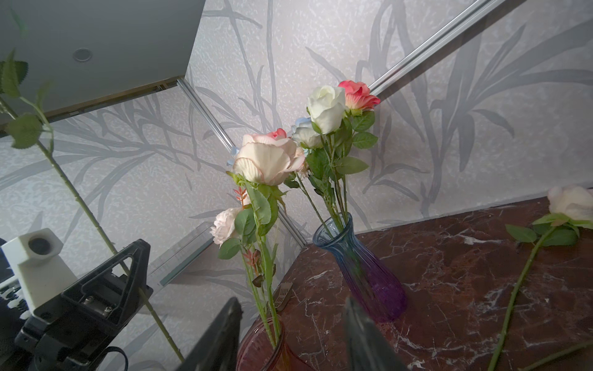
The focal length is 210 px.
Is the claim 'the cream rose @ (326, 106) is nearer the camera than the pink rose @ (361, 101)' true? yes
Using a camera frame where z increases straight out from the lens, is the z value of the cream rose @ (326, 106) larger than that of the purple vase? no
